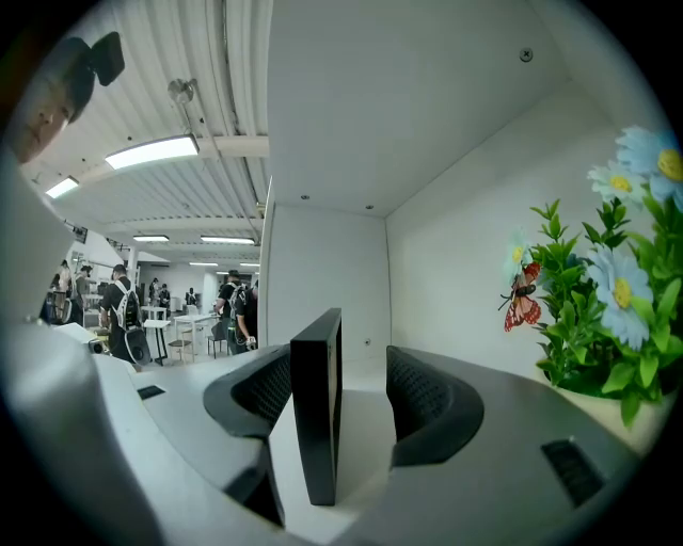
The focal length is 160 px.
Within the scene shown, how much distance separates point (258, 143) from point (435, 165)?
1.712 metres

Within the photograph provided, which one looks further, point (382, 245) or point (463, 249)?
point (382, 245)

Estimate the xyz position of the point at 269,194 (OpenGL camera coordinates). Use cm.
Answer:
(-14.7, 15.4, -29.4)

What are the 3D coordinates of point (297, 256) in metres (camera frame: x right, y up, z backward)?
(-0.082, 0.026, -0.289)

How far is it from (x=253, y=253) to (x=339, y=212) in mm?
3902

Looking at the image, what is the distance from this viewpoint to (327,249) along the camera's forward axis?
1.008 ft

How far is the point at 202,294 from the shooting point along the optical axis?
3155 millimetres

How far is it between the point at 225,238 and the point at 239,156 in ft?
7.700

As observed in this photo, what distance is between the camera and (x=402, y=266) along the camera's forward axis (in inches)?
11.59

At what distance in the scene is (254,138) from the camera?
3.820ft

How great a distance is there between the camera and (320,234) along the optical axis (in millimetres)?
308

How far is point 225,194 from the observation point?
6.735 feet

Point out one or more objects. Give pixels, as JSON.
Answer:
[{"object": "white shelf", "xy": [365, 423]}]

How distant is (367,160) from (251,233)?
375.4 cm

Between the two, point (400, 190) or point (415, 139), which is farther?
point (400, 190)

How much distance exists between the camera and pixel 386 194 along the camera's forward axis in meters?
0.265

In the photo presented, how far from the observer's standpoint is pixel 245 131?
3.768ft

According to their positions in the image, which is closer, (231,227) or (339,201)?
(339,201)
